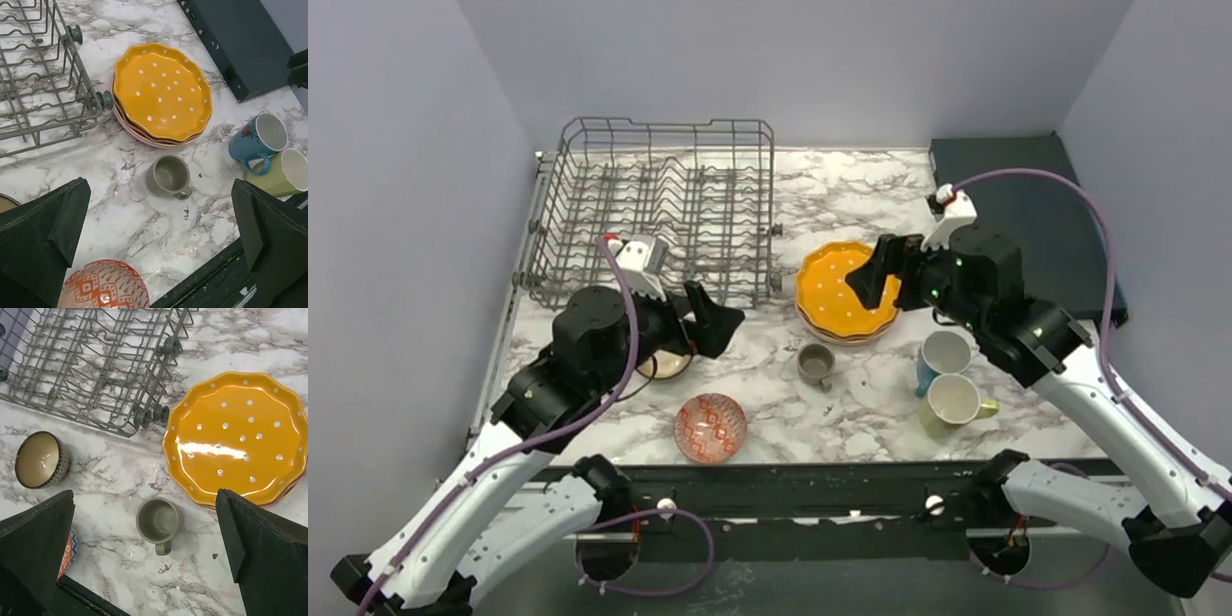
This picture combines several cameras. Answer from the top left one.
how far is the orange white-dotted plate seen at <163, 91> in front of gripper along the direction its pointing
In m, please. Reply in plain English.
Along the tool axis, the orange white-dotted plate seen at <163, 91> sits beyond the tool tip by 0.314 meters.
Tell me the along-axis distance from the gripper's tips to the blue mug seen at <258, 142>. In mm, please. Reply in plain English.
The gripper's remaining advance to be level with the blue mug seen at <258, 142> is 238 millimeters.
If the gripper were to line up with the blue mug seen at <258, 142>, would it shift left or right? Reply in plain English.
Relative to my fingers, the blue mug seen at <258, 142> is on my right.
